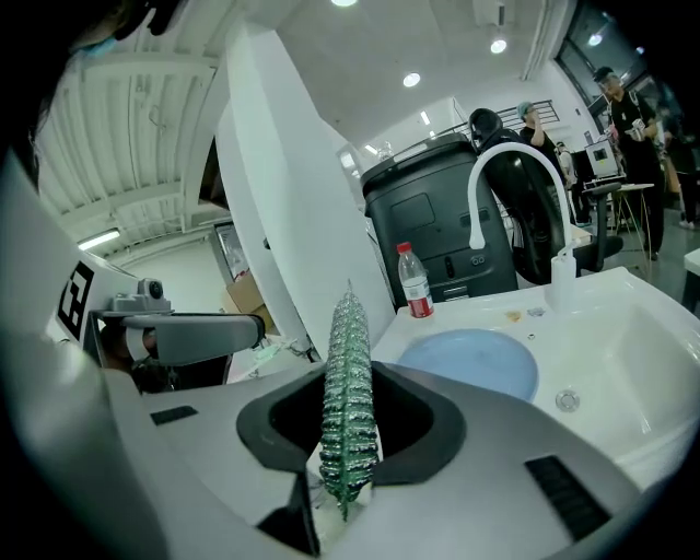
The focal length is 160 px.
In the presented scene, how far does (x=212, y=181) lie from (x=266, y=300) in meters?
2.162

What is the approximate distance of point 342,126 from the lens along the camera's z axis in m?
4.297

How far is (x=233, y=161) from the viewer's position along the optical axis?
1.002 metres

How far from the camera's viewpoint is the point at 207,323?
0.090 meters

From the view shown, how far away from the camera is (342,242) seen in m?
0.446

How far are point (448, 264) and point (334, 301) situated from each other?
0.493 meters

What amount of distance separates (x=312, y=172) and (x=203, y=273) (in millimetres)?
2686

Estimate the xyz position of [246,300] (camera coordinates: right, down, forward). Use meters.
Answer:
(-0.821, 0.157, 1.152)

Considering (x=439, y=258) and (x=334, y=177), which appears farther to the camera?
(x=439, y=258)

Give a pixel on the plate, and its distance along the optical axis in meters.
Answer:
[470, 365], 0.258 meters

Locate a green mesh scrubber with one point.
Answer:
(351, 395)

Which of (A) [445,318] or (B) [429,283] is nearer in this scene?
(A) [445,318]

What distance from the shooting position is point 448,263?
1.988 feet

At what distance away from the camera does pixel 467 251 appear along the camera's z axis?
0.561 metres

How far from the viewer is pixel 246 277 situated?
1197mm

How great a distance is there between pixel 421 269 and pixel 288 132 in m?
0.512

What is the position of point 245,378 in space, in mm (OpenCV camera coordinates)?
(-335, 311, 420)

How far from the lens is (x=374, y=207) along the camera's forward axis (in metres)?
0.702

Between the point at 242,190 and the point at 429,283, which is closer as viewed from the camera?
the point at 429,283
